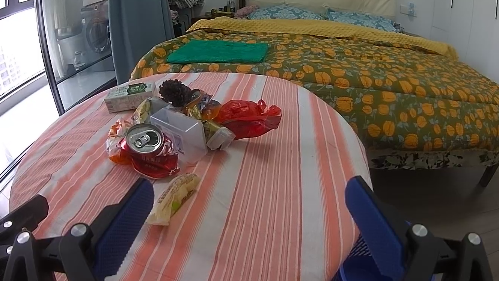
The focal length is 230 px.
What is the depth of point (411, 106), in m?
0.577
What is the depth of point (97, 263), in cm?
5.5
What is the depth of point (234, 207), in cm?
26.0
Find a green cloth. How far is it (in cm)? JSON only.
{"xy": [196, 51], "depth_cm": 82.8}
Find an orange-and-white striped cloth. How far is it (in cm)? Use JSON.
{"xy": [240, 263], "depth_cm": 19.6}
